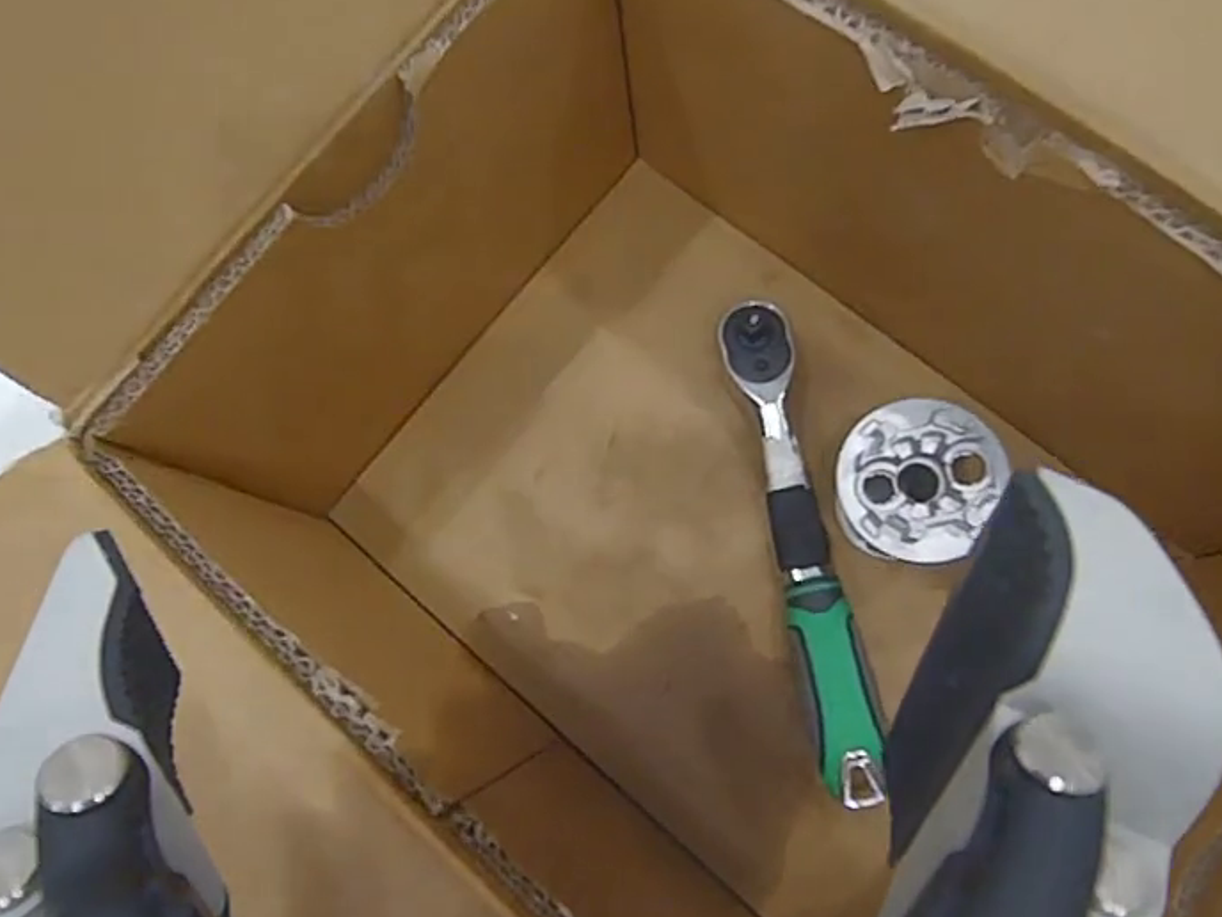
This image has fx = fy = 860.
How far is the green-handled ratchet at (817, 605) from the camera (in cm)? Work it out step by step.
True size ≈ 20.0 cm
Edges: (747, 302), (865, 809)
Size in the image = √((865 - 747)² + (809 - 302)²) = 521 px
Distance = focal length × true size / size in the image = 860 × 20.0 / 521 = 33.0 cm
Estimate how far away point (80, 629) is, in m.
0.10
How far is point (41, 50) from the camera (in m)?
0.20
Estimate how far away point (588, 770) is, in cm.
34.0
